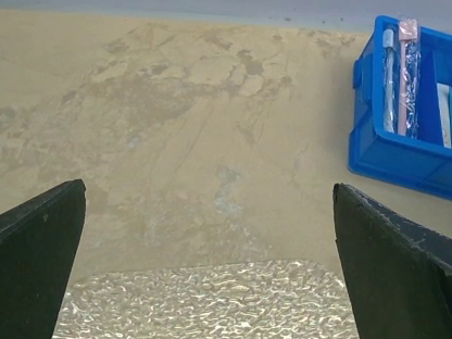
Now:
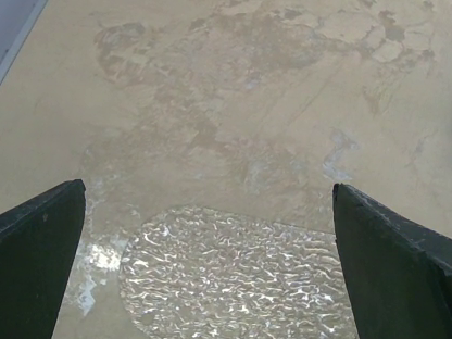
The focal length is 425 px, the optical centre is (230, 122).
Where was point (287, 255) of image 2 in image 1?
[199, 296]
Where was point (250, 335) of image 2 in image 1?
out of view
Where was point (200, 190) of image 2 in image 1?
[102, 257]
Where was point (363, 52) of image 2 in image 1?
[230, 91]
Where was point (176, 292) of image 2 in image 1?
out of view
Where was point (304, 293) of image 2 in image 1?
[222, 328]
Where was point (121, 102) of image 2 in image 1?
[3, 190]
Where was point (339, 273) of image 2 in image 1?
[251, 297]
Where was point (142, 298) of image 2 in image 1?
out of view
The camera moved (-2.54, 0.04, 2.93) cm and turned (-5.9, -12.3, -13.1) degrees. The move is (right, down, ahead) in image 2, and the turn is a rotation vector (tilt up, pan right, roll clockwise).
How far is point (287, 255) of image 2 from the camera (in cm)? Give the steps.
Same point in image 1: (199, 296)
Lens distortion: small
Without the rotation = (199, 296) rotated by (5.9, 12.3, 13.1) degrees = (257, 246)
Disparity in x = 257 - 287 = -30 px
Pixels from centre = 257 - 230 = 27 px
Depth = (focal length · move right - pixels from centre · move ahead) / disparity = (425 · (-2.54) - 27 · 2.93) / (-30) = (-1079.5 - 79.11) / (-30) = -1158.61 / (-30) = 38.6 cm
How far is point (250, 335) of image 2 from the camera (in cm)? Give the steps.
Same point in image 1: out of view, so can't triangulate
Depth ≈ 34.4 cm
